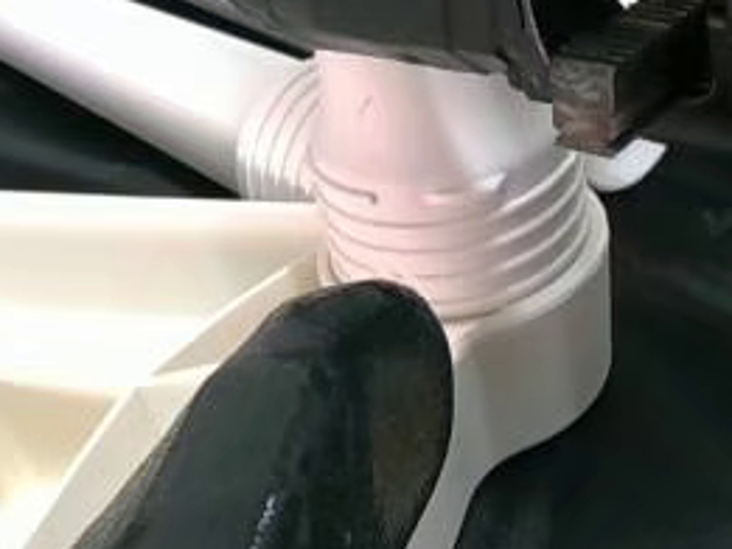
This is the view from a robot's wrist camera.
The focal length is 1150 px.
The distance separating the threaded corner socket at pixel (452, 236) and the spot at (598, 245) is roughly 0.031 m.
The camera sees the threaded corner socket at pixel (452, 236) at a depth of 0.189 m.
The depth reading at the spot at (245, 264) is 0.226 m.
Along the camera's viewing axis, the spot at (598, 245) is 0.204 m out.
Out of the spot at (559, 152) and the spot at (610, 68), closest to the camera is the spot at (610, 68).
